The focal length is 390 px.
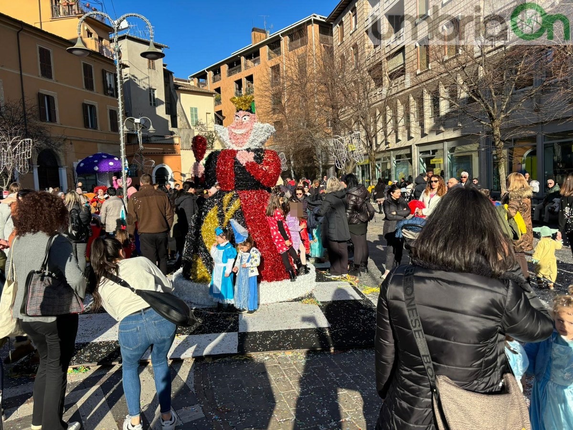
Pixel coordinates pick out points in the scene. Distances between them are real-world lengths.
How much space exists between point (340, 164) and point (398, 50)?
1102 cm

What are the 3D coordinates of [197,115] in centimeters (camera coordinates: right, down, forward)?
(-911, -1018, 3997)

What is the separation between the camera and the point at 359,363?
3760 millimetres

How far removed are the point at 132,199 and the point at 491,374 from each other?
225 inches

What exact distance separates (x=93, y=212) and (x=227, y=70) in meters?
38.8

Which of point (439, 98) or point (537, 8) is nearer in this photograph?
point (537, 8)

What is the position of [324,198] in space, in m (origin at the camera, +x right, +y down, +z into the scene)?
(0.66, -0.28, 6.76)

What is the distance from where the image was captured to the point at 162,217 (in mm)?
6117

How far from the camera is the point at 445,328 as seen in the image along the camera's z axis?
1.55 meters

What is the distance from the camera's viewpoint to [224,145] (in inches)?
231

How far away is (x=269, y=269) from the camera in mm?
5402

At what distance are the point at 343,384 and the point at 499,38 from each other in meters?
12.8

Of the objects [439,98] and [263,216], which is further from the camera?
[439,98]

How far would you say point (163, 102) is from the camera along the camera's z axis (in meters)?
33.6

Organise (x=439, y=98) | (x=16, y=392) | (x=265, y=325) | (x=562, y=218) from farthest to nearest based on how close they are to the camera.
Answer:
(x=439, y=98) → (x=562, y=218) → (x=265, y=325) → (x=16, y=392)

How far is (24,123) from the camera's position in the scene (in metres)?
19.6

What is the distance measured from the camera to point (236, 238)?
504 cm

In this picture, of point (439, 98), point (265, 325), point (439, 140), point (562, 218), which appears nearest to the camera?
point (265, 325)

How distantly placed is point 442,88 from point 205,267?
42.8ft

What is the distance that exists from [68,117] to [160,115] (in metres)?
9.33

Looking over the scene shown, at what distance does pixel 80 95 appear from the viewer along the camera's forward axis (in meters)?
26.0

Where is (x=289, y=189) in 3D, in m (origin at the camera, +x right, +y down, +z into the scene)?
(0.10, -0.81, 12.70)
